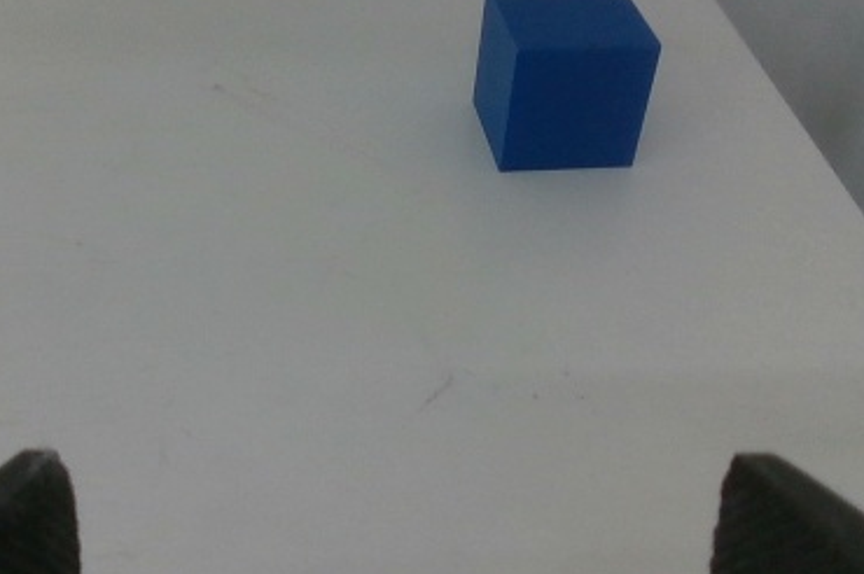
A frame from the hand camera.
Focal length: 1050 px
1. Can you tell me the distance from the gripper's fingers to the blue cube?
265 millimeters
